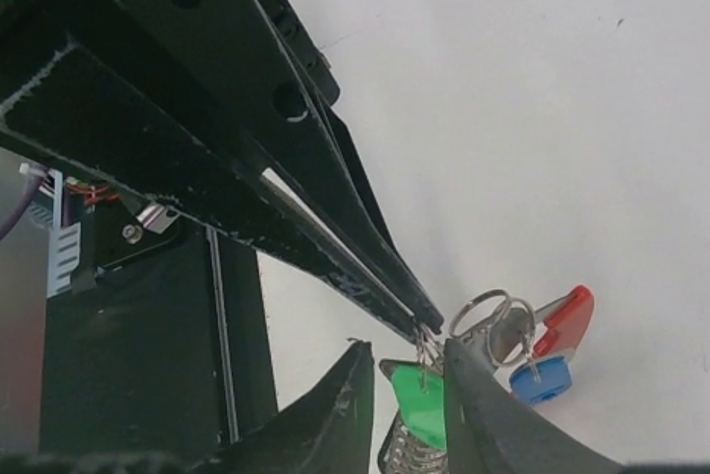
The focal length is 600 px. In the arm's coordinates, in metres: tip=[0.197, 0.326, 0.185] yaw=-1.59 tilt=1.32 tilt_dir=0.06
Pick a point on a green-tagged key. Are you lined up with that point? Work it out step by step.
Green-tagged key: at (419, 398)
Going straight down, the gripper lands at: (437, 386)
Offset right in the image ≈ -0.007 m
Offset up in the image ≈ -0.002 m
Image right, in the arm's axes = (cos(yaw), sin(yaw)) = (cos(-1.59), sin(-1.59)) = (-0.019, -1.000)
Image up, in the arm's axes = (-sin(yaw), cos(yaw)) = (1.000, -0.019)
Move = offset right × image right + offset up × image up = -0.007 × (-0.019, -1.000) + (-0.002) × (1.000, -0.019) = (-0.002, 0.007) m
Target = tip + move = (0.197, 0.326) + (-0.002, 0.007) = (0.195, 0.333) m
Length of the move = √((-0.002)² + 0.007²) = 0.007 m
Lined up (within 0.02 m)? 0.007 < 0.02, so yes
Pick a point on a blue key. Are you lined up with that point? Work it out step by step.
Blue key: at (555, 383)
Going straight down, the gripper lands at: (437, 386)
Offset right in the image ≈ 0.032 m
Offset up in the image ≈ 0.012 m
Image right, in the arm's axes = (cos(yaw), sin(yaw)) = (cos(-1.59), sin(-1.59)) = (-0.019, -1.000)
Image up, in the arm's axes = (-sin(yaw), cos(yaw)) = (1.000, -0.019)
Move = offset right × image right + offset up × image up = 0.032 × (-0.019, -1.000) + 0.012 × (1.000, -0.019) = (0.011, -0.032) m
Target = tip + move = (0.197, 0.326) + (0.011, -0.032) = (0.208, 0.294) m
Length of the move = √(0.011² + (-0.032)²) = 0.034 m
Lined up (within 0.02 m)? 0.034 ≥ 0.02, so no
